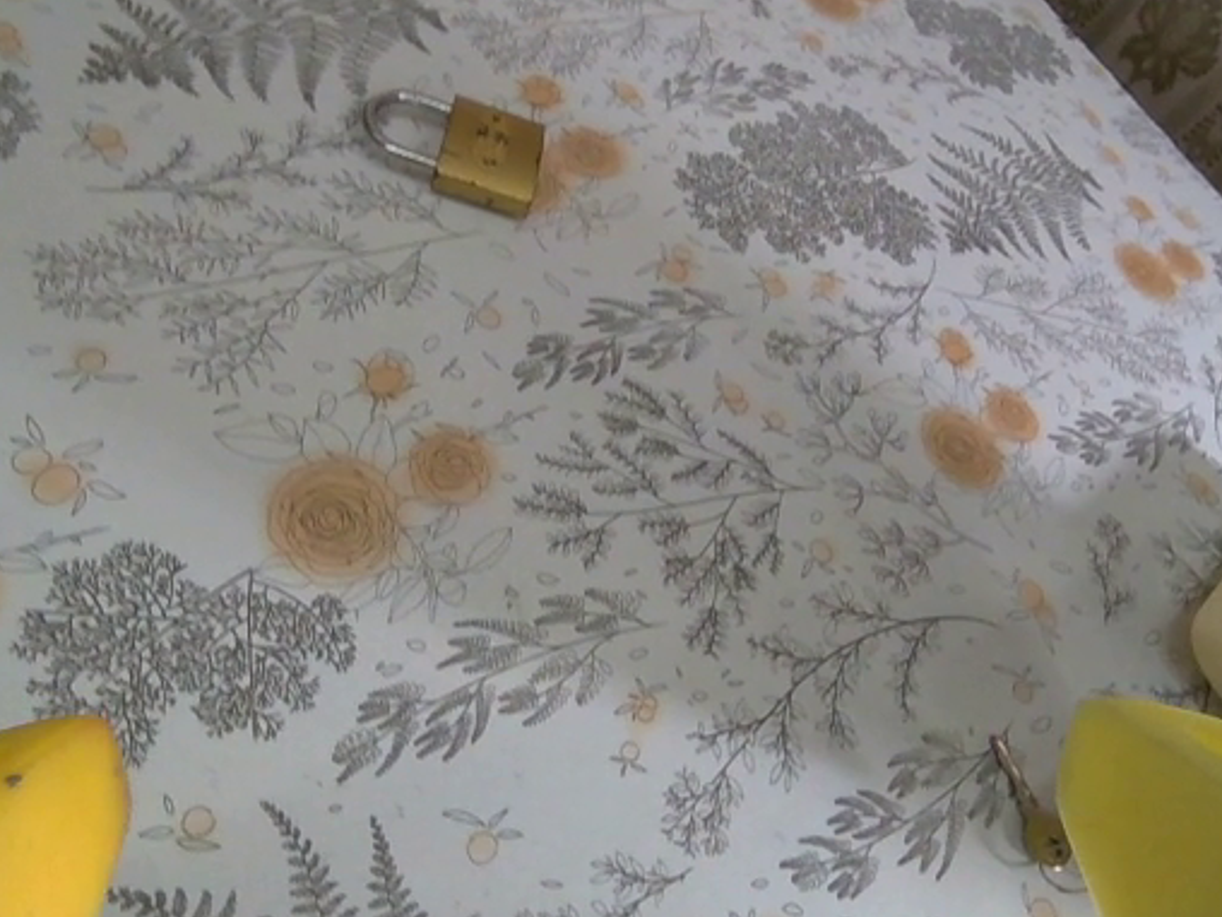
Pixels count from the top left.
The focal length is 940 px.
> I'm wondering how far the key near x=1042, y=833 is from the padlock near x=494, y=148. Reply in plain English.
A straight line from the padlock near x=494, y=148 to the key near x=1042, y=833 would be 12.4 inches long.
> how long is the padlock near x=494, y=148
Reply in plain English.
In real life, the padlock near x=494, y=148 is about 2.9 inches long.
